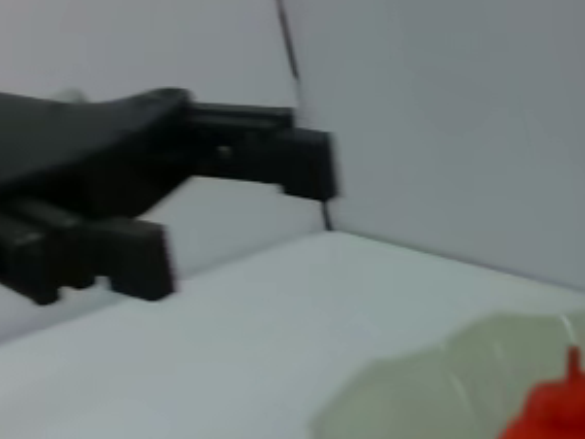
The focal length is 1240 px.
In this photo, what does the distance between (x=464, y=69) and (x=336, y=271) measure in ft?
0.654

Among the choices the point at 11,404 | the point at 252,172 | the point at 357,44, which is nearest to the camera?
the point at 252,172

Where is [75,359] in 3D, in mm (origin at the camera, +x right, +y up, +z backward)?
(-146, -95, -855)

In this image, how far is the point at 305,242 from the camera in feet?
3.308

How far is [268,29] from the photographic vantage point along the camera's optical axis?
984 mm

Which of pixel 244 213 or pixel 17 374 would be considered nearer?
pixel 17 374

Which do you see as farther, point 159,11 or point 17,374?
point 159,11

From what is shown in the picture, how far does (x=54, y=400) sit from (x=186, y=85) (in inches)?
11.28

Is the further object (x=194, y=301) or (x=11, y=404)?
(x=194, y=301)

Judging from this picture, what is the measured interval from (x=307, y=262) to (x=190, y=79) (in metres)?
0.166

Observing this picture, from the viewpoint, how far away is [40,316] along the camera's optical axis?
3.087ft

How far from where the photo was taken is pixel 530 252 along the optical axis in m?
0.790

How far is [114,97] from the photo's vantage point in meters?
0.939

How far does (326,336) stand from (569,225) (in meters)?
0.168

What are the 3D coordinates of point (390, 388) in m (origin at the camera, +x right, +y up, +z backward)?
(0.043, -0.075, -0.552)

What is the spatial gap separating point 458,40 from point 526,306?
17.3cm

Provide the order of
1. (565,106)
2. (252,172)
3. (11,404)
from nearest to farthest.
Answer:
1. (252,172)
2. (565,106)
3. (11,404)

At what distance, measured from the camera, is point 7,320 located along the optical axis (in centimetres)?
93.4

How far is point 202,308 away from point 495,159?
0.801 ft

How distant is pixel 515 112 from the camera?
29.76 inches

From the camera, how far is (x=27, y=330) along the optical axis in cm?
94.1

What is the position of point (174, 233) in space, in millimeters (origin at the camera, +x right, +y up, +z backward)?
(-91, -11, -977)

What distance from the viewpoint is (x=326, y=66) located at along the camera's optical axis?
95.0cm
